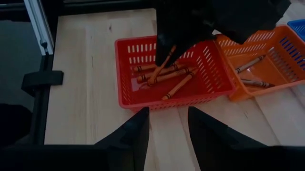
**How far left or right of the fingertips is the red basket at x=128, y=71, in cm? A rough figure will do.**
5 cm left

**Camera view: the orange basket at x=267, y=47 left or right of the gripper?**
Right

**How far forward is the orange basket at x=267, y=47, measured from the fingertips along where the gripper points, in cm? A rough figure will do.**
21 cm

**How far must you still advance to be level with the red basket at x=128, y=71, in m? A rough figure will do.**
0.16 m

